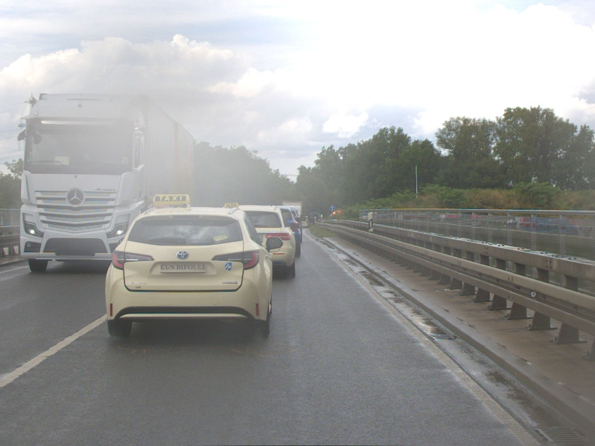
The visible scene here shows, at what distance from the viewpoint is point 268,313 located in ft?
43.0

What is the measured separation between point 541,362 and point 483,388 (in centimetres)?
126

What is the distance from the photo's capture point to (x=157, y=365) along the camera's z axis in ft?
38.2

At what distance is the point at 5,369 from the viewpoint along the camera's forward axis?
11.3m

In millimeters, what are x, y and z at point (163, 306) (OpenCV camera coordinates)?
(-1340, 829, 12766)

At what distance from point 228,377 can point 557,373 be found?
9.05 ft

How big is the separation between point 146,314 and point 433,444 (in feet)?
18.1

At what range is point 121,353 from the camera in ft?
42.9

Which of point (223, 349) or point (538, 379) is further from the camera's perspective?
point (223, 349)

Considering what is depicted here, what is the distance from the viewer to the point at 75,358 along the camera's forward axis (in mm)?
12493

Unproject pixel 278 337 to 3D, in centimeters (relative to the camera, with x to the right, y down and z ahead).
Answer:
(-21, 122, 1361)

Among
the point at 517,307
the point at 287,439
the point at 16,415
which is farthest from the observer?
the point at 517,307

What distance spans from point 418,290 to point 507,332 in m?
6.56

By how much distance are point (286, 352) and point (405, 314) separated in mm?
4634

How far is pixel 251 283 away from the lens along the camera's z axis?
12.9 metres

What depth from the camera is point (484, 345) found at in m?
12.9

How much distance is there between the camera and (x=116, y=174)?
2816cm

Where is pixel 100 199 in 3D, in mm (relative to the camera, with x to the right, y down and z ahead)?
(-4705, -569, 30407)

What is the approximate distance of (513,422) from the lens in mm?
8763

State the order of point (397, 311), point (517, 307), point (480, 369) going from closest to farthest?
point (480, 369), point (517, 307), point (397, 311)

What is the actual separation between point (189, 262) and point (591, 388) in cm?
463

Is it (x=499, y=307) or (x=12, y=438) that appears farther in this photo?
(x=499, y=307)

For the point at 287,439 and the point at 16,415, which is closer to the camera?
the point at 287,439
